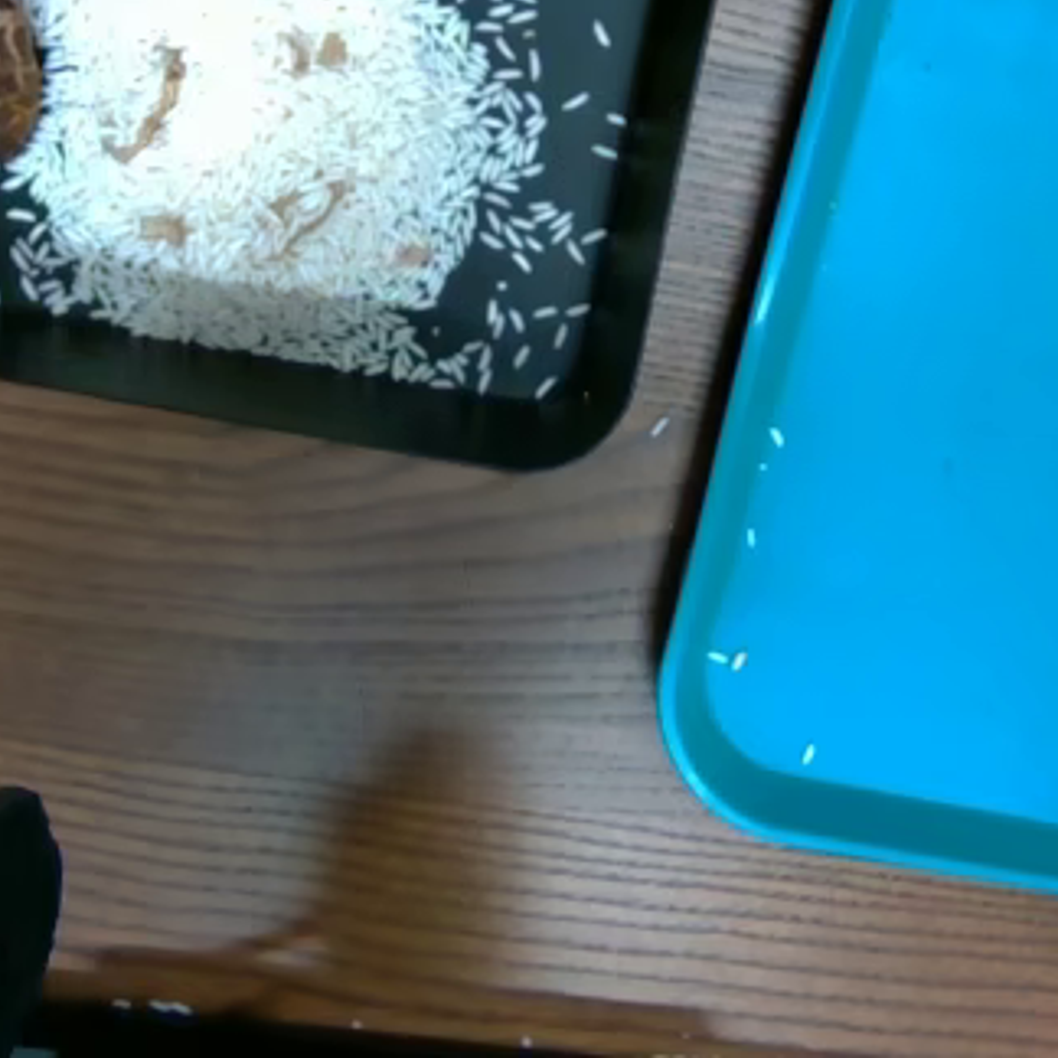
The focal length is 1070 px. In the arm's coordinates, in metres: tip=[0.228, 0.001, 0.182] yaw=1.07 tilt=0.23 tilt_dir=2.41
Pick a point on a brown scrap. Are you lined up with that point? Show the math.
Brown scrap: pixel (177, 66)
Going straight down, the gripper lands at: (526, 456)
Offset right in the picture: about -0.083 m
Offset up in the picture: about 0.089 m
Picture right, in the arm's axes = (cos(yaw), sin(yaw)) = (cos(1.07), sin(1.07)) = (0.480, 0.877)
Picture up, in the arm's axes = (-sin(yaw), cos(yaw)) = (-0.877, 0.480)
Move = offset right * picture right + offset up * picture up = -0.083 * (0.480, 0.877) + 0.089 * (-0.877, 0.480) = (-0.118, -0.030) m
Goal = tip + move = (0.228, 0.001) + (-0.118, -0.030) = (0.110, -0.029) m
Length of the move = sqrt((-0.118)^2 + (-0.030)^2) = 0.122 m
Lined up (within 0.02 m)? 0.122 >= 0.02, so no
